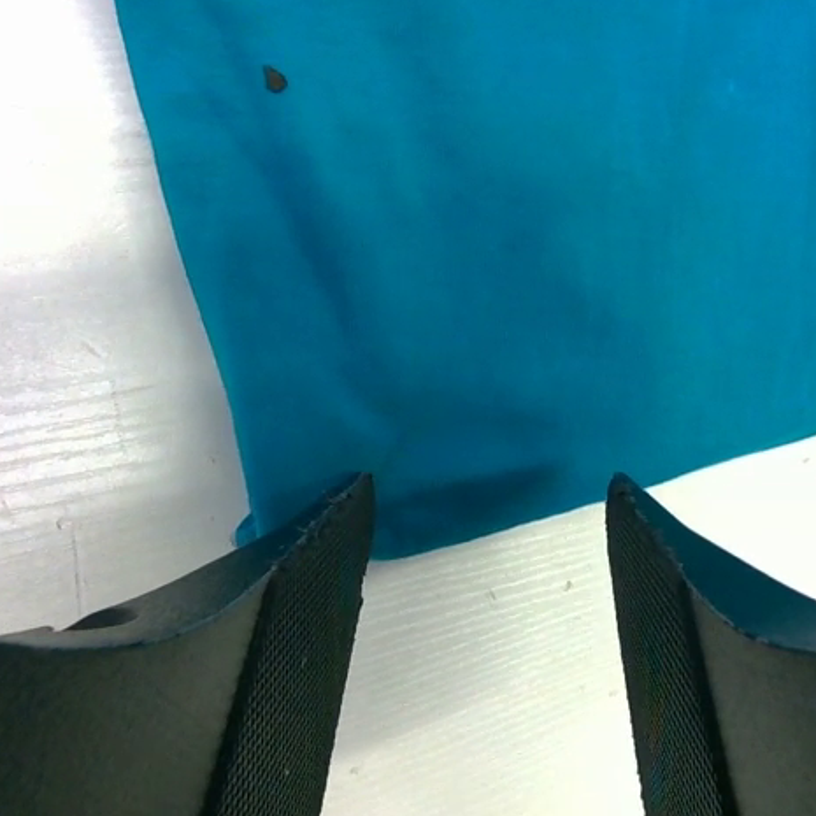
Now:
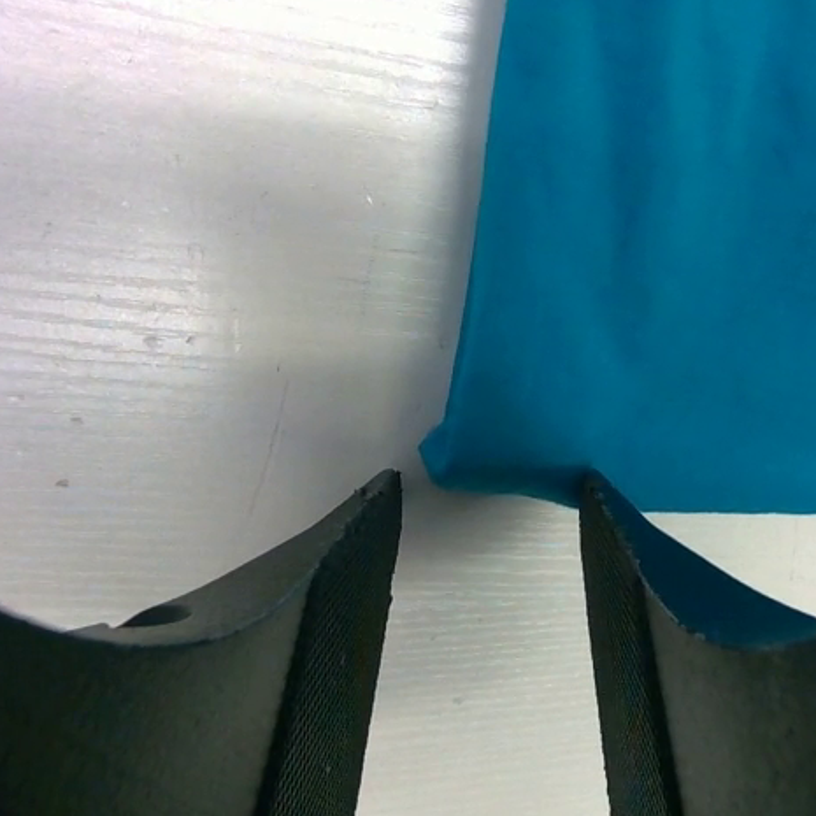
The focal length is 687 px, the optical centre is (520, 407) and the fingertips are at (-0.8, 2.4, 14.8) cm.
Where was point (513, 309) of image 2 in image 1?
[264, 411]
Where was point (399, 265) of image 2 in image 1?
[145, 402]
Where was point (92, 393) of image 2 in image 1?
out of view
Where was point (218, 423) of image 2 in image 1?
[17, 592]
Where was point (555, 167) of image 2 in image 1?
[257, 276]
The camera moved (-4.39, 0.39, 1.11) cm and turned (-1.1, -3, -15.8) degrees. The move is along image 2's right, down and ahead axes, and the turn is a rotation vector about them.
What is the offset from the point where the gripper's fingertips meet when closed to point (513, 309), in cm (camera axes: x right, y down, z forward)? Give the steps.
Match in image 1: (264, 411)
Lens distortion: small
Without the rotation = (264, 411) rotated by (1.1, 3, 15.8) degrees = (314, 334)
Parallax in x = 314 - 513 = -199 px
Pixels from centre = 314 - 520 = -206 px
Depth = (focal length * move right - pixels from centre * move ahead) / parallax = (687 * (-4.39) - (-206) * 1.11) / (-199) = (-3015.93 - (-228.66)) / (-199) = -2787.27 / (-199) = 14.0 cm
Right of the camera = (x - centre x) * depth / focal length = (513 - 520) * 14.0 / 687 = -0.1 cm
Down from the camera = (y - centre y) * depth / focal length = (309 - 407) * 14.0 / 687 = -2.0 cm
From the fingertips = (right, down, depth) - fingertips = (-0.1, -2.0, 14.0) - (-0.8, 2.4, 14.8) = (0.7, -4.4, -0.8) cm
Is that point where the fingertips would close? no
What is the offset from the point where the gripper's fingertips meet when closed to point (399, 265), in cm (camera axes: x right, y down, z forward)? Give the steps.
Match in image 1: (145, 402)
Lens distortion: small
Without the rotation = (145, 402) rotated by (1.1, 3, 15.8) degrees = (206, 295)
Parallax in x = 206 - 399 = -193 px
Pixels from centre = 206 - 520 = -314 px
Depth = (focal length * move right - pixels from centre * move ahead) / parallax = (687 * (-4.39) - (-314) * 1.11) / (-193) = (-3015.93 - (-348.54)) / (-193) = -2667.39 / (-193) = 13.8 cm
Right of the camera = (x - centre x) * depth / focal length = (399 - 520) * 13.8 / 687 = -2.4 cm
Down from the camera = (y - centre y) * depth / focal length = (265 - 407) * 13.8 / 687 = -2.9 cm
From the fingertips = (right, down, depth) - fingertips = (-2.4, -2.9, 13.8) - (-0.8, 2.4, 14.8) = (-1.6, -5.3, -1.0) cm
Is that point where the fingertips would close? no
